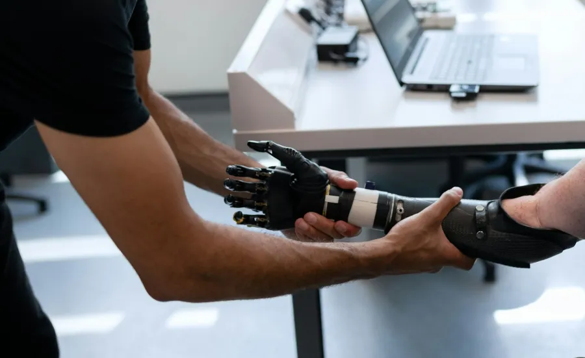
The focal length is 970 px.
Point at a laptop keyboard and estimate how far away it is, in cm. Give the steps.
Position in the image: (464, 58)
Opposite edges: (432, 78), (493, 40)
Size in pixels = sqrt((493 - 432)^2 + (78 - 40)^2) = 72 px
Actual size: about 17.0 cm
Depth = focal length * actual size / size in pixels = 970 * 17.0 / 72 = 229.0 cm
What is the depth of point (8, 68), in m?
1.337
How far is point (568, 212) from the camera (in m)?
1.683
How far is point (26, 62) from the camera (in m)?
1.324
